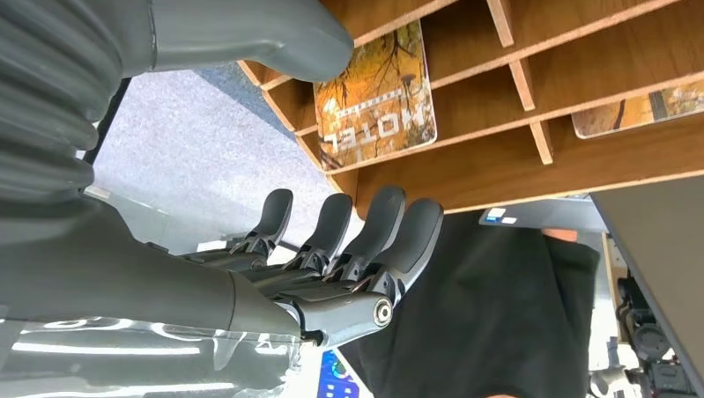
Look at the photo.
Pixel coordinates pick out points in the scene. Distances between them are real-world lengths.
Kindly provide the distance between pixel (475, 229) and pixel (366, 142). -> approx 22.4 inches
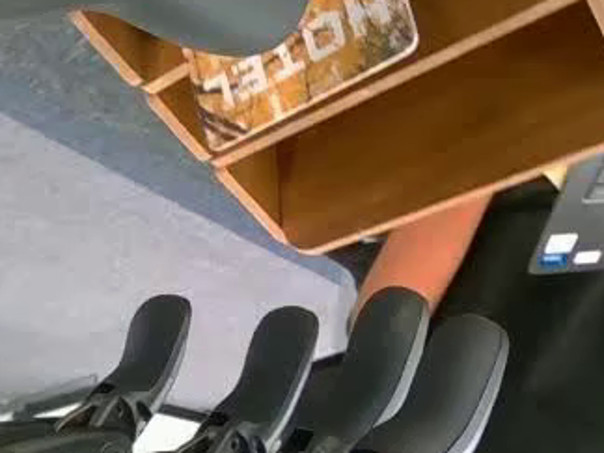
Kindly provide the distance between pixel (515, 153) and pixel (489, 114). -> approx 0.6 inches
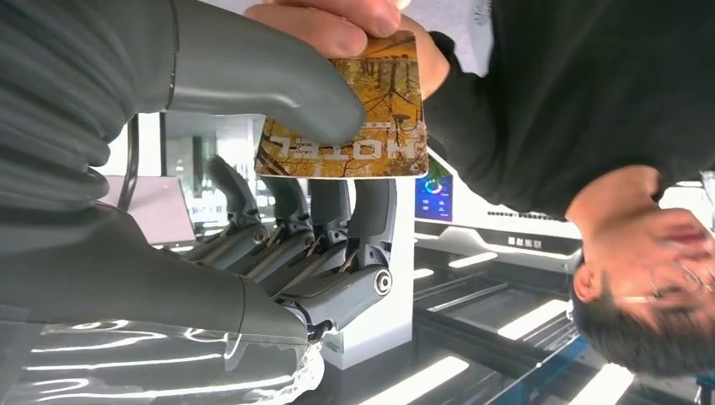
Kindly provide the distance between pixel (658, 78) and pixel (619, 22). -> approx 3.5 inches
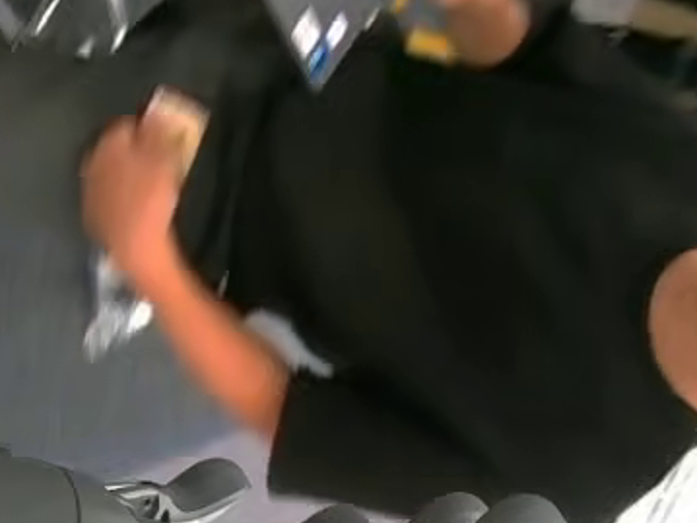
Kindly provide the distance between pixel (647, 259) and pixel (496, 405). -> approx 6.4 inches
